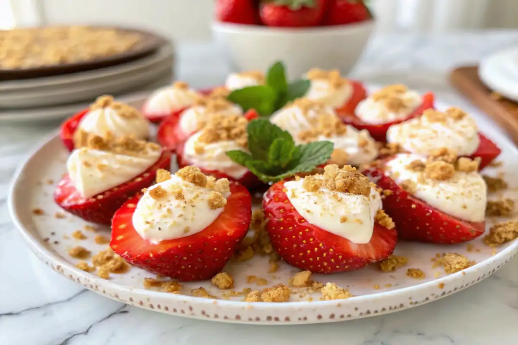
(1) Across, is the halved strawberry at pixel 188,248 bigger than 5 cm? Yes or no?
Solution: no
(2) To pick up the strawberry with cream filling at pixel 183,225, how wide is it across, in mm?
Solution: Best guess: 40 mm.
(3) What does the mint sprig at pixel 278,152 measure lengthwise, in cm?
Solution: Maybe 4.2 cm.
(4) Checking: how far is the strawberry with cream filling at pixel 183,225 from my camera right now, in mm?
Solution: Its depth is about 268 mm.
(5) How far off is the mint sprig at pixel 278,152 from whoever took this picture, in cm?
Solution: About 30.9 cm.
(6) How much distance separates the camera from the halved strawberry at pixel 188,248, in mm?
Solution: The camera is 267 mm from the halved strawberry at pixel 188,248.
